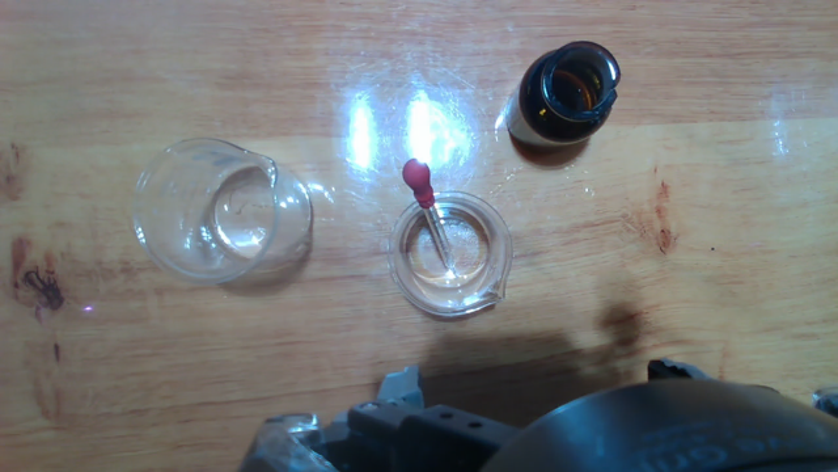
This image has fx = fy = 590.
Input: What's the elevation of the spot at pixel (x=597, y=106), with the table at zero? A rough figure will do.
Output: about 100 mm
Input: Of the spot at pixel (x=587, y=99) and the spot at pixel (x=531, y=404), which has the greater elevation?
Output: the spot at pixel (x=587, y=99)
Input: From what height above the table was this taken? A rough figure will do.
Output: about 424 mm
